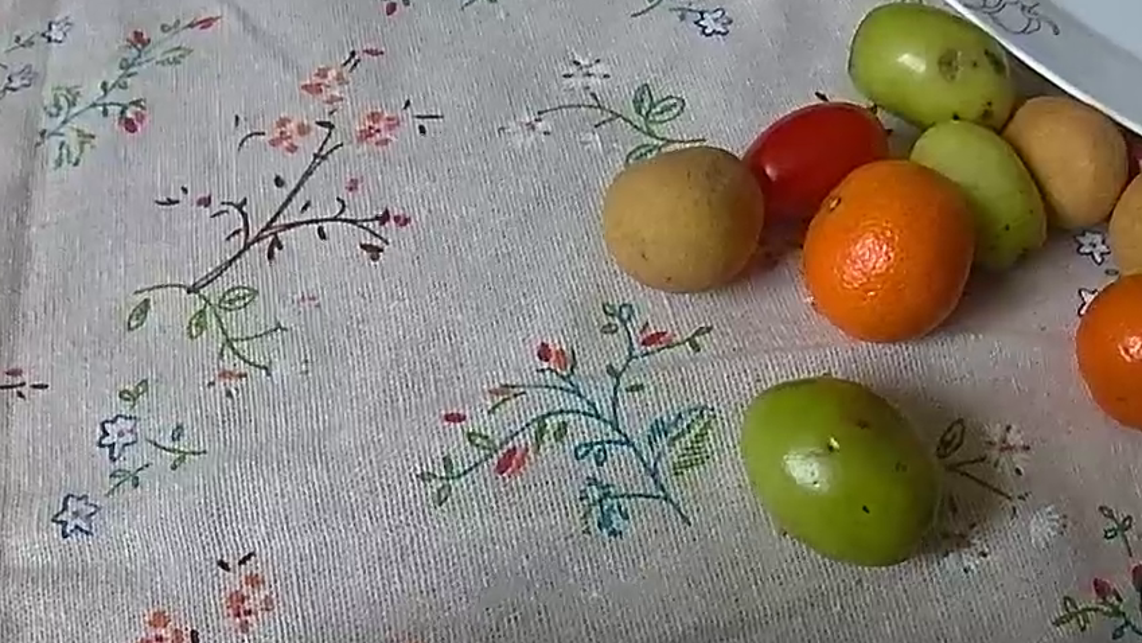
To reach the green fruit at column 834, row 458, which vertical direction in the picture must the red tomato at column 811, row 148 travel?
Down.
Quick check: is the green fruit at column 834, row 458 too wide for fingers that open to 2 centimeters? (yes/no)
Yes.
Horizontally speaking, does the red tomato at column 811, row 148 need to move left or right to be in the middle of the image?
Left.
